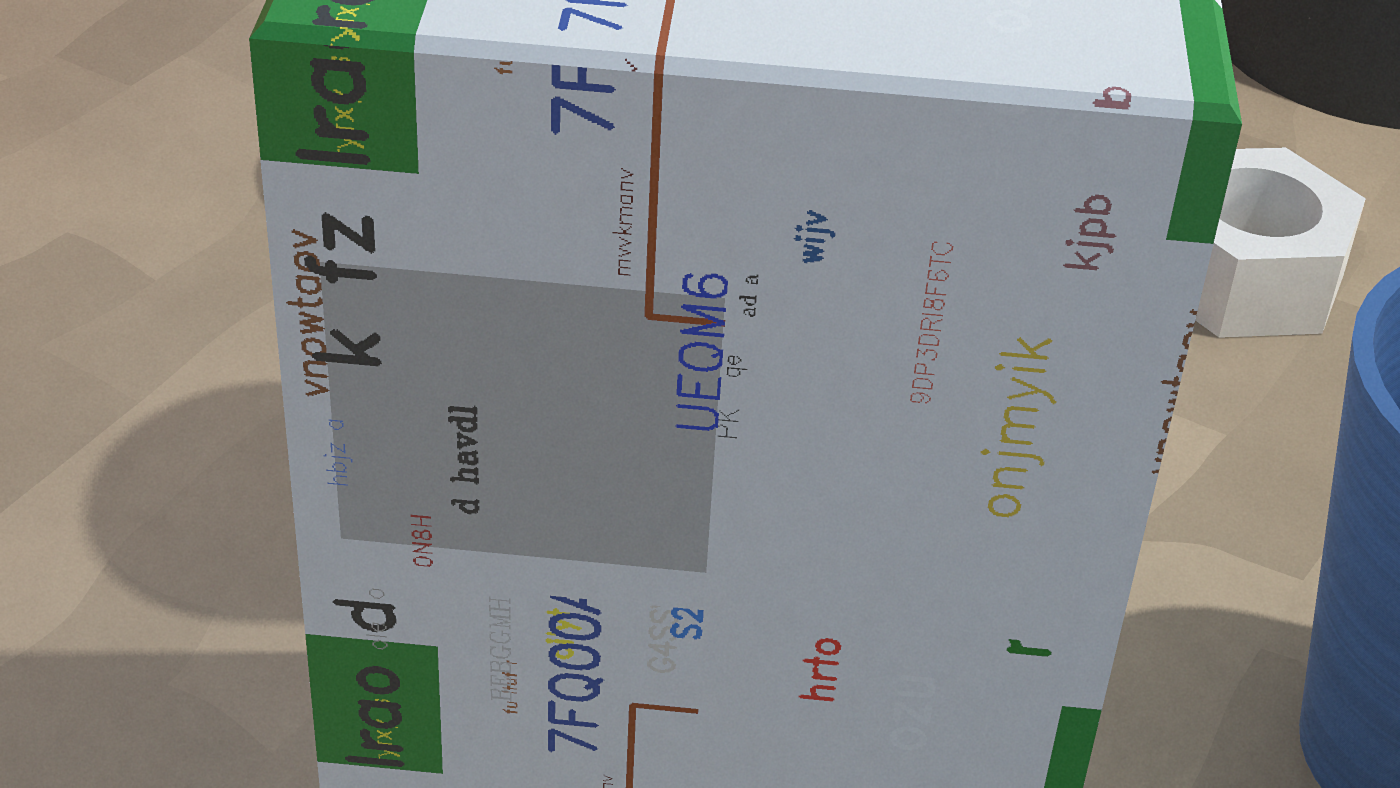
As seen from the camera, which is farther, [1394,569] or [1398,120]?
[1398,120]

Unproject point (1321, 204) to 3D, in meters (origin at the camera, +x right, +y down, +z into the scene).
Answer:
(0.129, -0.039, 0.473)

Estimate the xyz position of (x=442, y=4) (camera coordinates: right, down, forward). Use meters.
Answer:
(-0.016, -0.024, 0.139)

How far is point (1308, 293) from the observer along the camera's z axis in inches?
18.30

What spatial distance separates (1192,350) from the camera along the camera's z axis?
46.7 cm

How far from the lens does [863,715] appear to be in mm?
171

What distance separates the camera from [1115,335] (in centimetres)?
14.6

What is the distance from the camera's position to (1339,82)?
1.740 ft

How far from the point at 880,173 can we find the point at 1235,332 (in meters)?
0.34

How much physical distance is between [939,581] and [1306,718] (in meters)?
0.24

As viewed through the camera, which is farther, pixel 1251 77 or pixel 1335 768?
pixel 1251 77

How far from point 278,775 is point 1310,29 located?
0.30 m

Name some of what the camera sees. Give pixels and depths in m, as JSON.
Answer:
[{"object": "nut", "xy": [1278, 268], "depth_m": 0.459}]

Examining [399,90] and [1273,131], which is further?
[1273,131]

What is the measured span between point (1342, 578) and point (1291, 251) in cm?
12.4

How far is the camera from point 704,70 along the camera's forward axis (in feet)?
0.45

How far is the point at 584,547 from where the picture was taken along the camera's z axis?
0.16 meters

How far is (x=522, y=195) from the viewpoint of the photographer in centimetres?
14.3
